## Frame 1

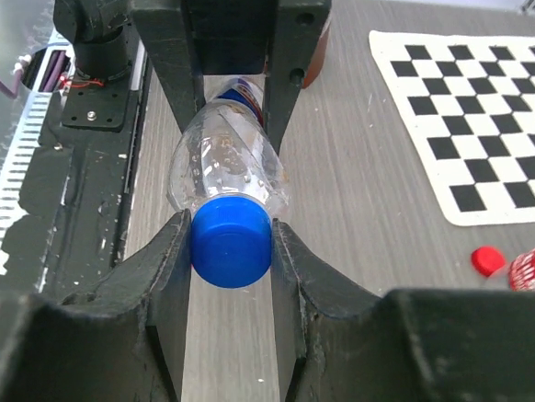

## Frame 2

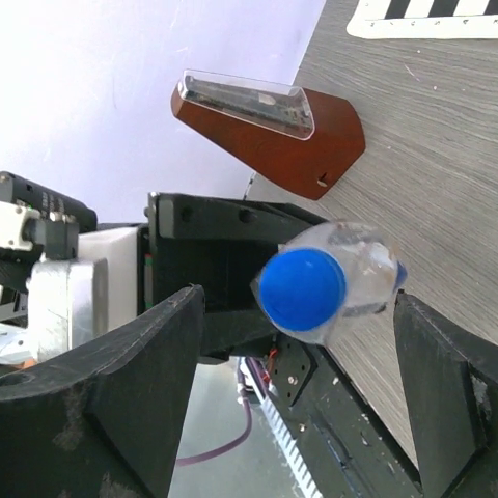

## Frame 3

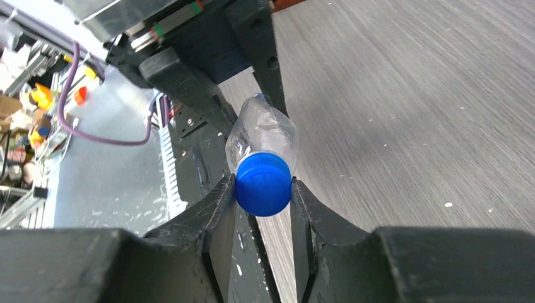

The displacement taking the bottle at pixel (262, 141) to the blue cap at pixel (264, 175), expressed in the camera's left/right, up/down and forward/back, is 0.1 inches right, 0.7 inches down and 1.1 inches back.
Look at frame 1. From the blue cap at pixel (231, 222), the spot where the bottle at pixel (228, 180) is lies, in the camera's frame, 0.1 inches left, 0.6 inches up and 1.0 inches forward.
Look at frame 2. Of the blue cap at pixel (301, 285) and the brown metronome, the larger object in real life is the brown metronome.
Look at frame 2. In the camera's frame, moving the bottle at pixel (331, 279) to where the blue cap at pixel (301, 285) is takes 0.4 inches left, 0.1 inches down and 0.1 inches forward.
